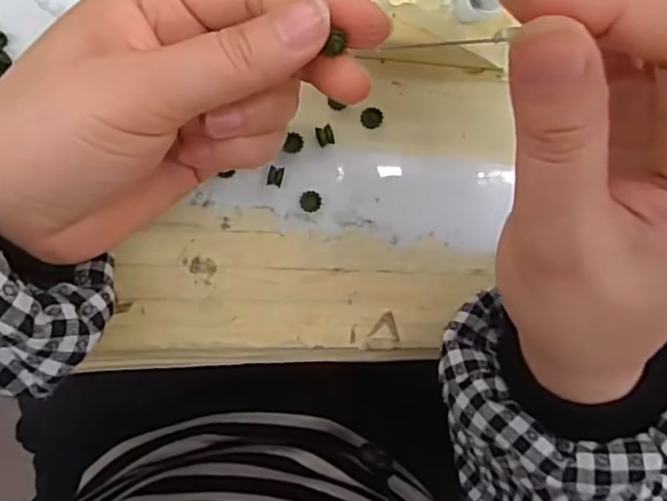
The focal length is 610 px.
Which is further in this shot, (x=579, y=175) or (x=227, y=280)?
(x=227, y=280)

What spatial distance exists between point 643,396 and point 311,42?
0.542 ft

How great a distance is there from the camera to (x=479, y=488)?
30.2 centimetres

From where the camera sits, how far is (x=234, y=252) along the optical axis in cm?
25.4

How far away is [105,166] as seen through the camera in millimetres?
160

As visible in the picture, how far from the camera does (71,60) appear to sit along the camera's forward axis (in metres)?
0.159

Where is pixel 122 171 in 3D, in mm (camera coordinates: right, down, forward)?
(-59, -22, 166)

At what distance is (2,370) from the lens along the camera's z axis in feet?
0.603

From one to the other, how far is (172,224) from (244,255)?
3.2 cm

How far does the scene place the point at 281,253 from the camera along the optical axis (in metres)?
0.257

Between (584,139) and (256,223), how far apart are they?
0.148 meters

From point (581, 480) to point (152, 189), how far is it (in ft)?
0.548

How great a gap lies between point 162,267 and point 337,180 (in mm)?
81

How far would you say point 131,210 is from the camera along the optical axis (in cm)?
19.3

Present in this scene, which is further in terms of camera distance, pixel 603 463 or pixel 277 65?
pixel 603 463

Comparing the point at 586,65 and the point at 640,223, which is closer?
the point at 586,65

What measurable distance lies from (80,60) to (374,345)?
0.166 m

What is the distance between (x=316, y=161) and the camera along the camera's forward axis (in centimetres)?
25.4

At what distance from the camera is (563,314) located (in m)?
0.163

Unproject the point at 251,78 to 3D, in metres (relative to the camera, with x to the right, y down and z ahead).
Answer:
(-0.023, -0.048, 0.165)

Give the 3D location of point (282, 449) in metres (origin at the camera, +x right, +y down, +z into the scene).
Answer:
(-0.029, 0.110, 0.352)

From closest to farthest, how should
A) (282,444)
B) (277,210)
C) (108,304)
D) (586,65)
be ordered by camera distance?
(586,65) < (108,304) < (277,210) < (282,444)

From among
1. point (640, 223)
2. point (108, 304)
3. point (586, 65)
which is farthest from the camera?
point (108, 304)
